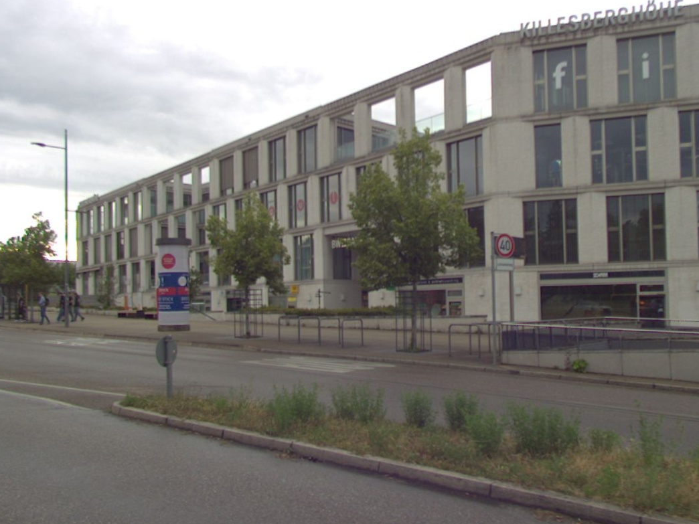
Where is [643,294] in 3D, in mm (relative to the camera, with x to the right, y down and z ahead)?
(14779, 1598, 33375)

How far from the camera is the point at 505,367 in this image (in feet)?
52.0

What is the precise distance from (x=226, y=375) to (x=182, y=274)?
16620 millimetres

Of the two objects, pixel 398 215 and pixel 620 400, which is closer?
pixel 620 400

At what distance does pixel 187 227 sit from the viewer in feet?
216

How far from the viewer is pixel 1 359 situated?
62.0 ft

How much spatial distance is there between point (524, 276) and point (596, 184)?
5925 mm

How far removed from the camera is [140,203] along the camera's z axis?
76.2m

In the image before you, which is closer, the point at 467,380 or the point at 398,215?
the point at 467,380

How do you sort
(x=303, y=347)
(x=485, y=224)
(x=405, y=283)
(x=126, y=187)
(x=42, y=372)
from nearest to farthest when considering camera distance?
(x=42, y=372), (x=405, y=283), (x=303, y=347), (x=485, y=224), (x=126, y=187)

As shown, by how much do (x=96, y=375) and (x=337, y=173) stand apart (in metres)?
34.2

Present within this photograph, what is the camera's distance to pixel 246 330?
99.3ft

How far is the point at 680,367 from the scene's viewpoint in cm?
1351

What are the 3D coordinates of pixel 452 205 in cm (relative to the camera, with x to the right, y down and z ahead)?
(291, -154, 1890)

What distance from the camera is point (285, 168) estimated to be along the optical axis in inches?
2062

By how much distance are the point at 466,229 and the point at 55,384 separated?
39.8 feet

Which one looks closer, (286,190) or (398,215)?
(398,215)

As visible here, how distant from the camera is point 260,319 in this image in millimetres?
34130

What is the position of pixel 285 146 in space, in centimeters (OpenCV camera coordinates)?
(-499, -876, 5254)

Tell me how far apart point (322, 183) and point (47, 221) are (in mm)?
18634

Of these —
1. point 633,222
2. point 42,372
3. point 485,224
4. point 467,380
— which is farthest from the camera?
point 485,224

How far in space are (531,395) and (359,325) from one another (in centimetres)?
1847

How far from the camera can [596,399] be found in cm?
1142
